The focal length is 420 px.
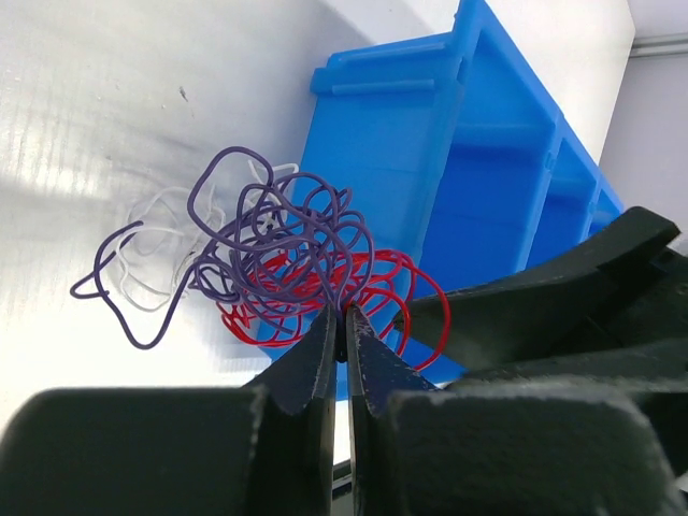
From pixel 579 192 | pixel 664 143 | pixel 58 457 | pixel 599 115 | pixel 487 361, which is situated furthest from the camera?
pixel 664 143

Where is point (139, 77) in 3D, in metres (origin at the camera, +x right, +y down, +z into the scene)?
(-0.100, -0.090, 0.202)

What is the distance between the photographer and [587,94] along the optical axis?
0.67m

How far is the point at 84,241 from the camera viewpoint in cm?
20.2

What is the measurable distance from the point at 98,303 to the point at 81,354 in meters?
0.03

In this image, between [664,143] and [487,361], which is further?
[664,143]

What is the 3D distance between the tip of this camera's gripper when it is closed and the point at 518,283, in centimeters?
6.9

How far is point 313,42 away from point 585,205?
1.032 ft

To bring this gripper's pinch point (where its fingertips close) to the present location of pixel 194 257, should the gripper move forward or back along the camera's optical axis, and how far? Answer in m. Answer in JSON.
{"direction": "forward", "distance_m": 0.095}

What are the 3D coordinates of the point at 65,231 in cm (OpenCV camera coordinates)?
(-13.2, -1.5, 19.5)

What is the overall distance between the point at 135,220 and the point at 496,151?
0.859 feet

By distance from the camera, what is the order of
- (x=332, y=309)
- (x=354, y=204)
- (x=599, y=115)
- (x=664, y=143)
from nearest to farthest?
1. (x=332, y=309)
2. (x=354, y=204)
3. (x=599, y=115)
4. (x=664, y=143)

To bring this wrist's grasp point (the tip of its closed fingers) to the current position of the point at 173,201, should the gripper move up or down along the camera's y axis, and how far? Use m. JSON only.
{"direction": "up", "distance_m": 0.051}

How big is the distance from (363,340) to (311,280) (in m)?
0.08

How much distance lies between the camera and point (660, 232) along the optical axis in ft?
0.53

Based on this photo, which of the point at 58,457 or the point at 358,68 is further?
the point at 358,68

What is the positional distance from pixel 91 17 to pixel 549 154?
11.43 inches

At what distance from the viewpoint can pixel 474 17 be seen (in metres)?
0.20

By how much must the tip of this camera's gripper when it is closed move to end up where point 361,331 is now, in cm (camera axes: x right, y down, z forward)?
(0.6, 0.1, -3.7)

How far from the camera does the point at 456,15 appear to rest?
0.670 ft

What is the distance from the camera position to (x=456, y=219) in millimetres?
346

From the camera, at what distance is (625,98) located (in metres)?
0.83

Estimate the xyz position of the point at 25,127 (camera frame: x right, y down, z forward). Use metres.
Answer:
(-0.136, -0.058, 0.176)

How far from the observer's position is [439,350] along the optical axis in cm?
16.2

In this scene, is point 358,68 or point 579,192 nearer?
point 358,68

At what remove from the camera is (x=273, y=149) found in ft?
0.88

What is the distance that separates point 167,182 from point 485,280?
233 millimetres
